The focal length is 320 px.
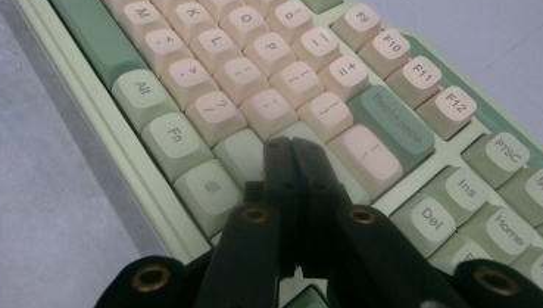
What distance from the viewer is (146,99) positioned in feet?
0.380

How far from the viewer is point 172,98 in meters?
0.124

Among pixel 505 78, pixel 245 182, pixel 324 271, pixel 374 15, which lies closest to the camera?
pixel 324 271

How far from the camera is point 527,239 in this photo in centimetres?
11.3

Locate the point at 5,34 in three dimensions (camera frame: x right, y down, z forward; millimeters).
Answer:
(-128, -57, 150)

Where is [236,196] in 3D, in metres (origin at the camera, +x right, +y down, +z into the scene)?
(-0.012, 0.014, 0.105)

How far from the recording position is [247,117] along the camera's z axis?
0.407 ft

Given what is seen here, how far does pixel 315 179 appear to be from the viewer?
8.1cm

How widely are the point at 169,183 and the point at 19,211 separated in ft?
0.192

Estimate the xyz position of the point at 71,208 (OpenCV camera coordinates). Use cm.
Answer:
(-7.6, 2.1, 11.9)

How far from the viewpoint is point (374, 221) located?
2.76 inches

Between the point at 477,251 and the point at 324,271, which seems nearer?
the point at 324,271

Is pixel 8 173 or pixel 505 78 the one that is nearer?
pixel 8 173

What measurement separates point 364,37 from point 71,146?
137 mm

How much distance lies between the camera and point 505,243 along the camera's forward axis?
11.2cm

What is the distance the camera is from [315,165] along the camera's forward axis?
87 mm

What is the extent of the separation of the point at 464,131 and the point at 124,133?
13.9 centimetres

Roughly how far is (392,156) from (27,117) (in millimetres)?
151

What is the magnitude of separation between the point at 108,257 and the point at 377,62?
136 millimetres

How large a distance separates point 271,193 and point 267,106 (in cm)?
5.4

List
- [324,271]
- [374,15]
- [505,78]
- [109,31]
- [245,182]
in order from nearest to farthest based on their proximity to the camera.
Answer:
[324,271] < [245,182] < [109,31] < [374,15] < [505,78]

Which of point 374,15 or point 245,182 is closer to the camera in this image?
point 245,182

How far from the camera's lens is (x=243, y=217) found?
70mm
